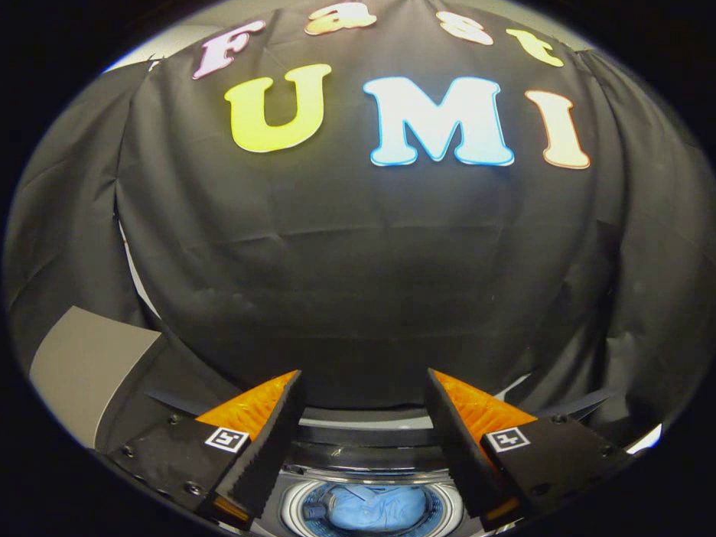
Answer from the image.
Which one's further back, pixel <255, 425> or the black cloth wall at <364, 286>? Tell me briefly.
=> Farther: the black cloth wall at <364, 286>
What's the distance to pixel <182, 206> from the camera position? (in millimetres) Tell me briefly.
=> Looks like 636 mm.
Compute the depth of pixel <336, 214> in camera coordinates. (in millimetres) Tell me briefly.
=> Roughly 649 mm.
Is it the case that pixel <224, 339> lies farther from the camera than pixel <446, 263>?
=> Yes
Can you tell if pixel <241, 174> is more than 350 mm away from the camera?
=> Yes
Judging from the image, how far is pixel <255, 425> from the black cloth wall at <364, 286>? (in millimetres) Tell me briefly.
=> Estimated: 644 mm.
